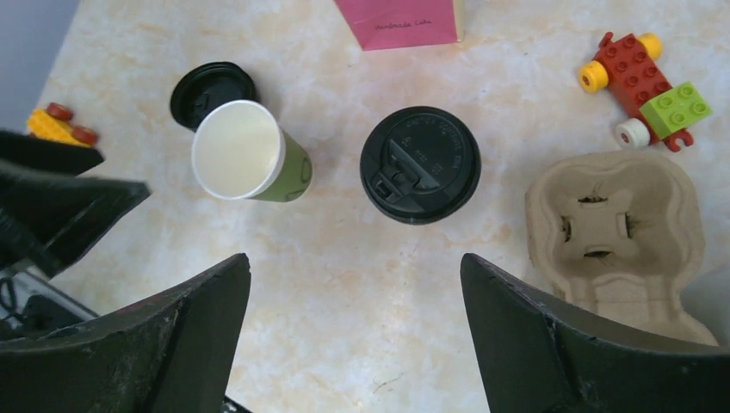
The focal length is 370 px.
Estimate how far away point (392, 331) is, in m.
0.376
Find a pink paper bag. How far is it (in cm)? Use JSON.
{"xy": [391, 23], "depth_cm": 37.1}
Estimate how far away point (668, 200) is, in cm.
26.0
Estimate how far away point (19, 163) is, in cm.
26.4
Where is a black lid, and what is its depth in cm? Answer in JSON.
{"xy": [419, 159], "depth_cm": 27.2}
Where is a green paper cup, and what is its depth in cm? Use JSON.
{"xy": [251, 165], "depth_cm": 36.0}
